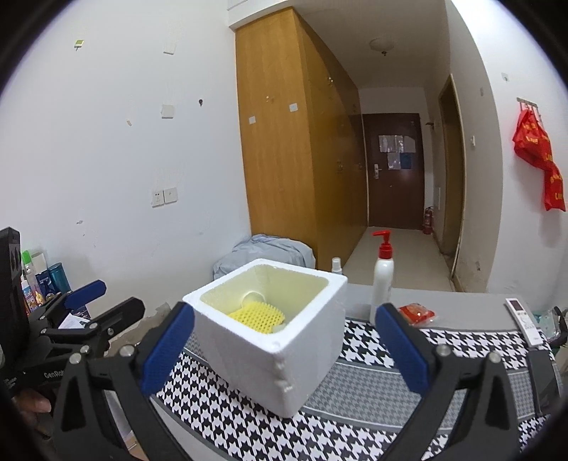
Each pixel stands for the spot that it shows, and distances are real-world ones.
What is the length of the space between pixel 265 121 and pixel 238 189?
0.578m

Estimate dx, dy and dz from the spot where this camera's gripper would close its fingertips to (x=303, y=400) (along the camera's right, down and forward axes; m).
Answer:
(0.026, 0.190, 0.120)

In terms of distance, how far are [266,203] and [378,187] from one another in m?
2.631

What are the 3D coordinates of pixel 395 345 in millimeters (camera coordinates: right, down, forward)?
(50, 47, 81)

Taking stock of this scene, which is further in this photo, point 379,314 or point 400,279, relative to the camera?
point 400,279

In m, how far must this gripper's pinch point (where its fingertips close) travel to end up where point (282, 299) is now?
0.260

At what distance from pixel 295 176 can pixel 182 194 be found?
2.560 ft

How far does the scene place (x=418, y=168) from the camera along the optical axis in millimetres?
3035

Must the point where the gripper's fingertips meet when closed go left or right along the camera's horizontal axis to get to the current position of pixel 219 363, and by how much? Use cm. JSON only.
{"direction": "left", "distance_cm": 9.9}

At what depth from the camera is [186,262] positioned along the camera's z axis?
1.286 metres

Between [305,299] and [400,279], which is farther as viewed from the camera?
[400,279]

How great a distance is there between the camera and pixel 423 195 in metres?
3.128

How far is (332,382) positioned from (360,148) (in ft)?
11.247

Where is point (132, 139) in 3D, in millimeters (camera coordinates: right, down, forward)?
(-812, -546, 861)

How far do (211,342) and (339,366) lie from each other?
219 mm

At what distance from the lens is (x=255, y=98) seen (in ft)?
4.686

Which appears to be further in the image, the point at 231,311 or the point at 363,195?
the point at 363,195

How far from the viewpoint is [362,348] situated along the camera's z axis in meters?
0.356

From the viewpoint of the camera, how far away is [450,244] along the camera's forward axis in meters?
2.190

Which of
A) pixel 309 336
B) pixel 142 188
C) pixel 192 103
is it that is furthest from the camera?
pixel 192 103

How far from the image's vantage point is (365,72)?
234.2 cm

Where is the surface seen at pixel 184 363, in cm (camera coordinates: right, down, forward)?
(-19.7, 24.1, 34.5)

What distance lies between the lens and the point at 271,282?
15.28 inches

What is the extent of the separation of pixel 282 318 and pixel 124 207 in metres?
1.030

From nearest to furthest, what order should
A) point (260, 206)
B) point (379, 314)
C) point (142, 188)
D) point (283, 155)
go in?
point (379, 314) → point (142, 188) → point (283, 155) → point (260, 206)

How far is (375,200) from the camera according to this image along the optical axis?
3593mm

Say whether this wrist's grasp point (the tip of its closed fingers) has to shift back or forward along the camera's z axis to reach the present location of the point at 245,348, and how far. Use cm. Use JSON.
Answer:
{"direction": "forward", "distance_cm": 8.1}
